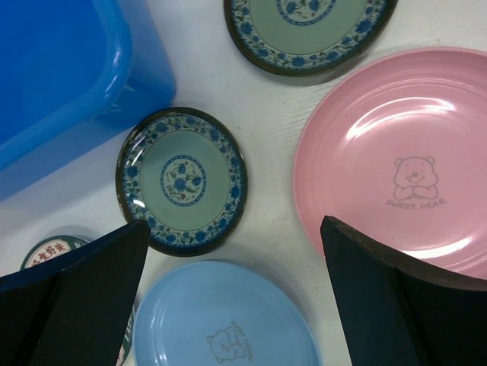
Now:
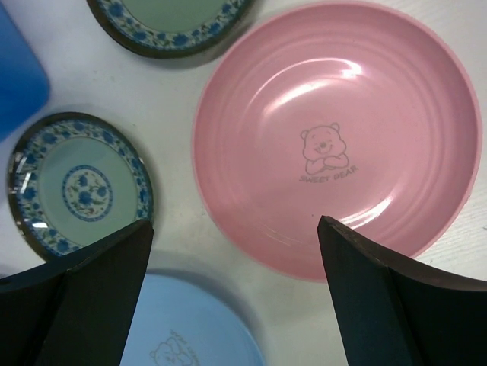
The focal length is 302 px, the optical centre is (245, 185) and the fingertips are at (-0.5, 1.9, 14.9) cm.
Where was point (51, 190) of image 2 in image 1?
[151, 172]
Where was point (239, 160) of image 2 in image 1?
[332, 175]
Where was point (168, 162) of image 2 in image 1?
[264, 166]
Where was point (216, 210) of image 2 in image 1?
[304, 216]
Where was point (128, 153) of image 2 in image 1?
[229, 151]
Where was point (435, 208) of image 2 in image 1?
out of view
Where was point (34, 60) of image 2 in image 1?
[167, 61]
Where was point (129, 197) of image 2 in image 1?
[221, 190]
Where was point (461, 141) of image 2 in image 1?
out of view
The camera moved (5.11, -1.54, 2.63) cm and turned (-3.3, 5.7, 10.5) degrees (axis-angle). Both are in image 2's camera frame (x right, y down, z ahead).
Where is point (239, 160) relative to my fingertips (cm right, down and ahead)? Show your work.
Same point in image 1: (332, 175)
Lens distortion: small
Corrected for the turn = (332, 175) rotated by (3.3, -5.7, -10.5) degrees = (296, 145)
Parallax in x = 296 − 239 = 57 px
Pixels from centre = 296 − 245 = 51 px
Depth = (focal length × move right − pixels from centre × move ahead) ÷ parallax = (302 × 5.11 − 51 × 2.63) ÷ 57 = (1543.22 − 134.13) ÷ 57 = 1409.09 ÷ 57 = 24.7 cm
Right of the camera = (x − centre x) × depth ÷ focal length = (239 − 245) × 24.7 ÷ 302 = -0.5 cm
Down from the camera = (y − centre y) × depth ÷ focal length = (160 − 185) × 24.7 ÷ 302 = -2.0 cm
Offset = (right, down, depth) − fingertips = (-0.5, -2.0, 24.7) − (-0.5, 1.9, 14.9) = (0.0, -3.9, 9.8) cm
Between the fingers? no
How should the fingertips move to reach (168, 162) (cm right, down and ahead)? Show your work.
Same point in image 1: (264, 166)
Lens distortion: small
Corrected for the turn = (264, 166) rotated by (3.3, -5.7, -10.5) degrees = (229, 148)
Parallax in x = 229 − 168 = 61 px
Pixels from centre = 229 − 245 = -16 px
Depth = (focal length × move right − pixels from centre × move ahead) ÷ parallax = (302 × 5.11 − (-16) × 2.63) ÷ 61 = (1543.22 − (-42.08)) ÷ 61 = 1585.3 ÷ 61 = 26.0 cm
Right of the camera = (x − centre x) × depth ÷ focal length = (168 − 245) × 26.0 ÷ 302 = -6.6 cm
Down from the camera = (y − centre y) × depth ÷ focal length = (162 − 185) × 26.0 ÷ 302 = -2.0 cm
Offset = (right, down, depth) − fingertips = (-6.6, -2.0, 26.0) − (-0.5, 1.9, 14.9) = (-6.1, -3.9, 11.1) cm
Between the fingers? no
